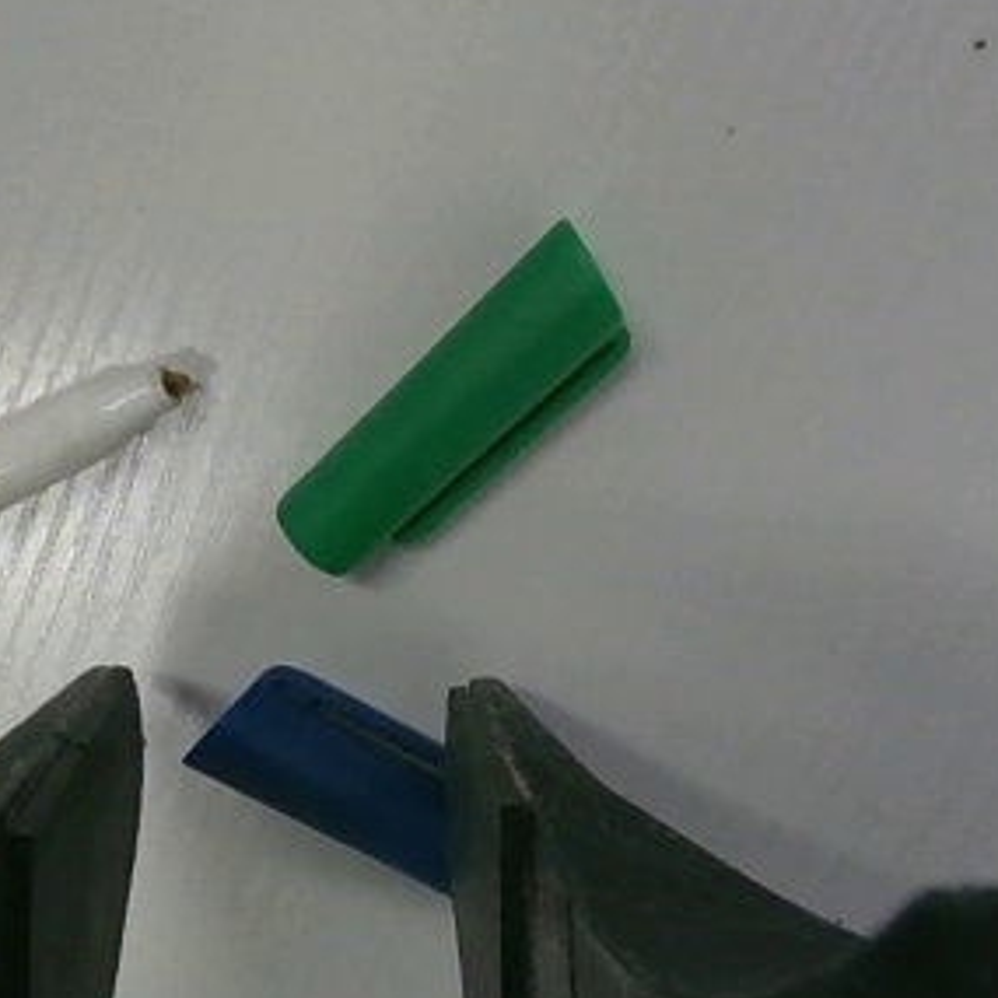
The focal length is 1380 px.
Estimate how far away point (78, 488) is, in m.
0.152
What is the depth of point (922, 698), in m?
0.145
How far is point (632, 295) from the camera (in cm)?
13.7
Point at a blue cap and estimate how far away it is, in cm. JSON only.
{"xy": [323, 768], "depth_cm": 15.1}
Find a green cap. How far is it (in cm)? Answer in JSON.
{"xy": [456, 446], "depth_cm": 13.6}
